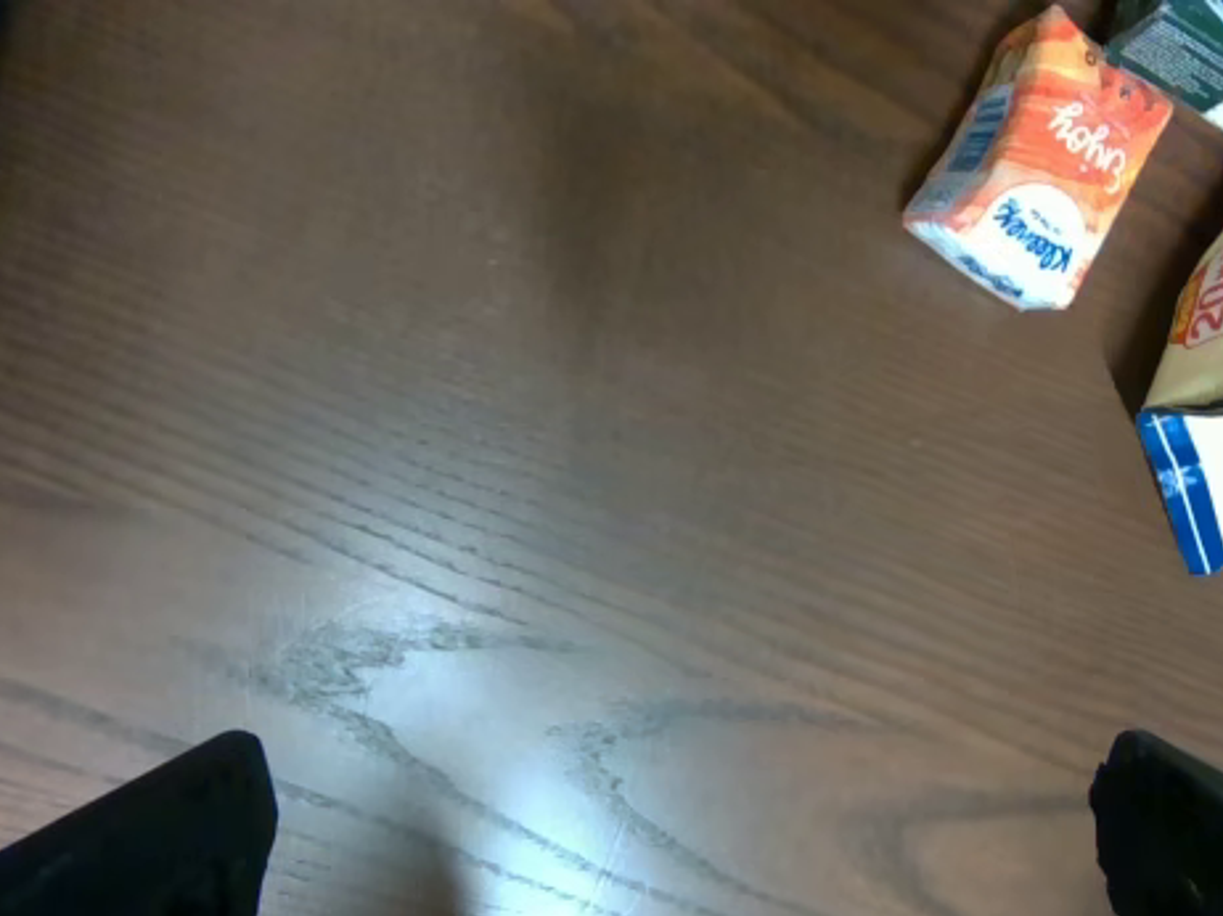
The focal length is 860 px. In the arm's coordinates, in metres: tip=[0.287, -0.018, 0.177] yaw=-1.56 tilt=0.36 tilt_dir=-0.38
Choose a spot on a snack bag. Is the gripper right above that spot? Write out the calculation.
Snack bag: at (1015, 210)
Going straight down, the gripper lands at: (589, 515)
Gap right in the picture ≈ 0.121 m
Gap up in the picture ≈ 0.094 m
Picture right, in the arm's axes = (cos(yaw), sin(yaw)) = (cos(-1.56), sin(-1.56)) = (0.011, -1.000)
Picture up, in the arm's axes = (-sin(yaw), cos(yaw)) = (1.000, 0.011)
Move = gap right × picture right + gap up × picture up = 0.121 × (0.011, -1.000) + 0.094 × (1.000, 0.011) = (0.095, -0.120) m
Goal = tip + move = (0.287, -0.018) + (0.095, -0.120) = (0.382, -0.138) m
Length of the move = √(0.095² + (-0.120)²) = 0.153 m
Lined up (within 0.02 m)? 0.153 ≥ 0.02, so no
